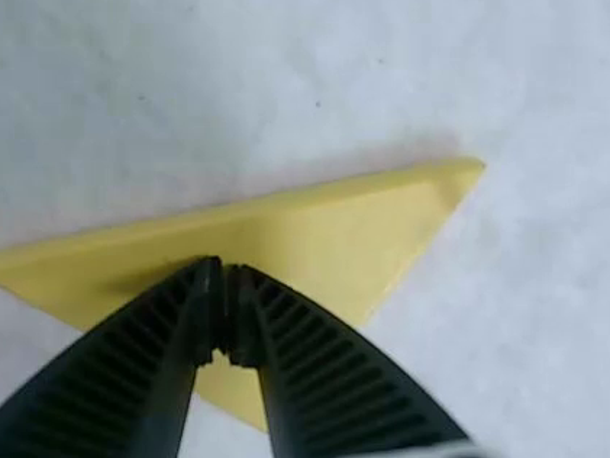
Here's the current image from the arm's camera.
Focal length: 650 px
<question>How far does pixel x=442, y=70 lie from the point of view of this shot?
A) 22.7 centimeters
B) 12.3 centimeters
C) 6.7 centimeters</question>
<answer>B</answer>
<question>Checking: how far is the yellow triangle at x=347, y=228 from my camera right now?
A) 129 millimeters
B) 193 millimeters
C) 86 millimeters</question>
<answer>A</answer>
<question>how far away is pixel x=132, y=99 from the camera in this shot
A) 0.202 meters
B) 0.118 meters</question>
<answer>B</answer>
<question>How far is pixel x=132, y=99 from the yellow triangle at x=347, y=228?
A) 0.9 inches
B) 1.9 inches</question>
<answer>B</answer>
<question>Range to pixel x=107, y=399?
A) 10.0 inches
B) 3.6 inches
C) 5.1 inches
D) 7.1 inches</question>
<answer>B</answer>
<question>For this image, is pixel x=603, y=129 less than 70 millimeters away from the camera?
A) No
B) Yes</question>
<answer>A</answer>
